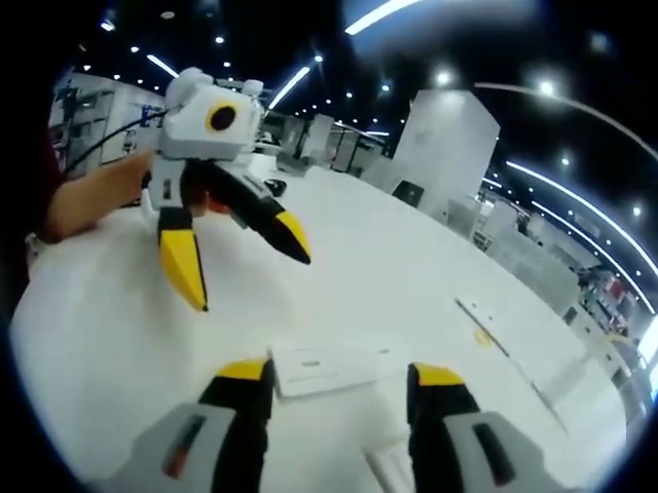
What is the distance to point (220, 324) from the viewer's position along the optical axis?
5.58 inches

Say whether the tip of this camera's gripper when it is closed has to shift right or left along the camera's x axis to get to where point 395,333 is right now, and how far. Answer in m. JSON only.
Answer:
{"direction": "right", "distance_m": 0.044}

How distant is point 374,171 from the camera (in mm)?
1701

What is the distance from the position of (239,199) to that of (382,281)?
0.195m

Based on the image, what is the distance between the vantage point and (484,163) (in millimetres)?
2546

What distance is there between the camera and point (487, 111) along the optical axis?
2.043m

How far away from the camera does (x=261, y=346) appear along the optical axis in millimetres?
139

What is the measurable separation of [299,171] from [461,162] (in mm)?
2625

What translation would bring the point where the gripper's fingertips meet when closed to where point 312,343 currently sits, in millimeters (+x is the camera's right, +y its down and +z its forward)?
(-31, 8, 29)

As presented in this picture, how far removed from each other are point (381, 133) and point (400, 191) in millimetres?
2871

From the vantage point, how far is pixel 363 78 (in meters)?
2.894

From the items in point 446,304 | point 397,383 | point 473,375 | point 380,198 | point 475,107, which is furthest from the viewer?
point 475,107

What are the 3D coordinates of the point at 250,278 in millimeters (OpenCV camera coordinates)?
(-85, 17, 199)

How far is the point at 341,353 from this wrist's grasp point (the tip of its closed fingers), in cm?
3.4

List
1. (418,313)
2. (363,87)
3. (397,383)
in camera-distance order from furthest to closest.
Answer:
(363,87) > (418,313) > (397,383)

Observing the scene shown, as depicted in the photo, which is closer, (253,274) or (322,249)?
(253,274)

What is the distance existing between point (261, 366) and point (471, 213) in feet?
8.443

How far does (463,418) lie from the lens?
0.169 feet

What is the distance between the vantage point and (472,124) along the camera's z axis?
2118 mm

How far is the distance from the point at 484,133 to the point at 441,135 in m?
0.817

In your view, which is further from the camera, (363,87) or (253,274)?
(363,87)

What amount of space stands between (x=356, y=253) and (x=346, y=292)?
10.5 cm

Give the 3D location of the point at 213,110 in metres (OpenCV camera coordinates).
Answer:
(-0.090, -0.109, 0.108)

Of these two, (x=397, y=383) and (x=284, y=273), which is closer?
(x=397, y=383)

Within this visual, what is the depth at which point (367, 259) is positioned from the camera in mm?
319

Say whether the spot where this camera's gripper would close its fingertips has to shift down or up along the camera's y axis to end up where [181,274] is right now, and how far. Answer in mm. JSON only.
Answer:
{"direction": "up", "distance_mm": 48}

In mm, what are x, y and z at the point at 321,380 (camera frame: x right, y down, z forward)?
(-11, 81, 130)
